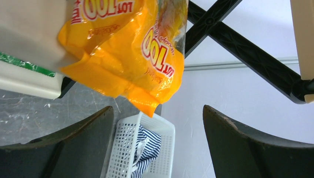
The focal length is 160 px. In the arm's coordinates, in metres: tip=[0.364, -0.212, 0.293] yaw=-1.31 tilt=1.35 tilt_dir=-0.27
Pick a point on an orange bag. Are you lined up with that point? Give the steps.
Orange bag: at (126, 48)
Spot straight below the gripper: (1, 110)
Error right in the picture ≈ -0.042 m, ignoring height (the point only appears right of the landing spot because of the viewpoint)
Error up in the picture ≈ 0.045 m
Picture right, in the arm's axes = (cos(yaw), sin(yaw)) = (cos(-1.31), sin(-1.31)) = (0.258, -0.966)
Picture up, in the arm's axes = (-sin(yaw), cos(yaw)) = (0.966, 0.258)
Move = error right · picture right + error up · picture up = -0.042 · (0.258, -0.966) + 0.045 · (0.966, 0.258) = (0.033, 0.052) m
New position = tip + move = (0.364, -0.212) + (0.033, 0.052) = (0.397, -0.160) m
Length of the move = √(0.033² + 0.052²) = 0.062 m
Lined up (within 0.02 m)? 0.062 ≥ 0.02, so no
